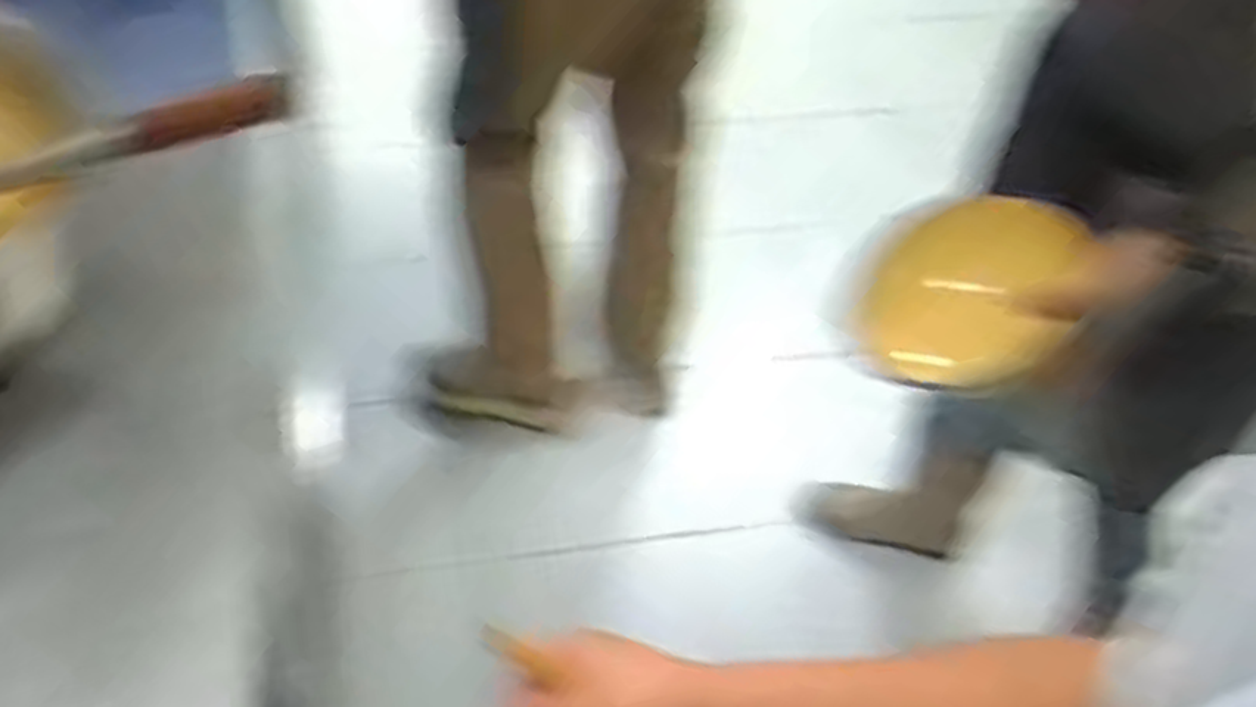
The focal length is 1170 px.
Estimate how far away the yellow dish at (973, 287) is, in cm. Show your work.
Edges: (841, 322), (1076, 322)
Real size ≈ 17.0 cm
Size in pixels = 1076 - 841 = 235 px
Depth = focal length * real size / size in pixels = 1170 * 17.0 / 235 = 84.6 cm
